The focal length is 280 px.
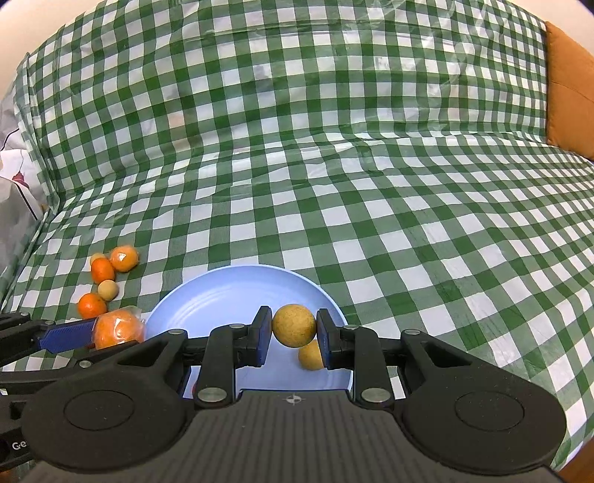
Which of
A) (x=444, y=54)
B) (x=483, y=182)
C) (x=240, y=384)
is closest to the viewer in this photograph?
(x=240, y=384)

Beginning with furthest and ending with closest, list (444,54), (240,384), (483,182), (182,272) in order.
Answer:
1. (444,54)
2. (483,182)
3. (182,272)
4. (240,384)

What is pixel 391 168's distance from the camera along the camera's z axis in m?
0.436

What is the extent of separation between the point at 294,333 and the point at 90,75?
631mm

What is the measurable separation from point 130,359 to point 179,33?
22.01 inches

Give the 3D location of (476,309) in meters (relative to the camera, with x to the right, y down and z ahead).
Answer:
(0.193, 0.065, 0.244)

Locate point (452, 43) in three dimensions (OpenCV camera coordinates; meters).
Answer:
(0.362, -0.472, 0.428)

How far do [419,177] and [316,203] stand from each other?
7.43 inches

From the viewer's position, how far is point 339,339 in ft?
0.325

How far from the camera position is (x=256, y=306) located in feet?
0.887

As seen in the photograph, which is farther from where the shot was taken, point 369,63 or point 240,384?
point 369,63

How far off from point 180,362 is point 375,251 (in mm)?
276

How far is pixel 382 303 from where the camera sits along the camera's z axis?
0.878ft

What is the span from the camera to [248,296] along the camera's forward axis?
27.8 cm

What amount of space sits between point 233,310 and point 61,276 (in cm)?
30.8

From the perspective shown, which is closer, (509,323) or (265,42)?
(509,323)

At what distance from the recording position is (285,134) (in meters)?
0.531

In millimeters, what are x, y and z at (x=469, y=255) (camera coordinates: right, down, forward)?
(216, 9, 295)

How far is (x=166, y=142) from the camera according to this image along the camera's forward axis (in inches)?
19.38

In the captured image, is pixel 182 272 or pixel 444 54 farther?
pixel 444 54

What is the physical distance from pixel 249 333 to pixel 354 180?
0.357m

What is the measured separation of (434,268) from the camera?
29.1 centimetres

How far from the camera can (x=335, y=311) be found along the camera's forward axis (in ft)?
0.777
